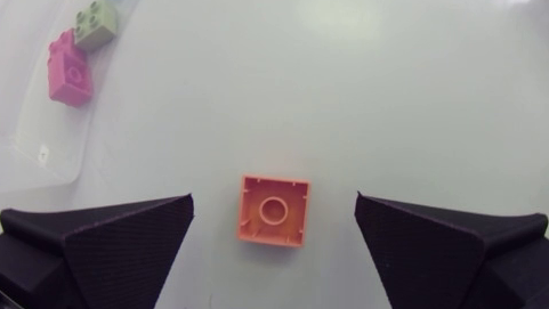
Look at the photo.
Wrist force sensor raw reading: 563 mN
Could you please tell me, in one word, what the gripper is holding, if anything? Nothing
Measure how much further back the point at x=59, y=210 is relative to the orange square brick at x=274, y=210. 33 millimetres
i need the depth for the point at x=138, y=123 151 millimetres
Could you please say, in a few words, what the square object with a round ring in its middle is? An upturned toy building brick
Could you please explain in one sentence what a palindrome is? A palindrome is a word or phrase that reads the same forwards and backwards, such as "level".
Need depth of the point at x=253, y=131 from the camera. 142 millimetres
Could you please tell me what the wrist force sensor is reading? 563 mN
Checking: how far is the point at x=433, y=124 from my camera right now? 132 millimetres
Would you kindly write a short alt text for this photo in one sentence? A robot gripper is open above a white surface with a few toy building bricks on it.
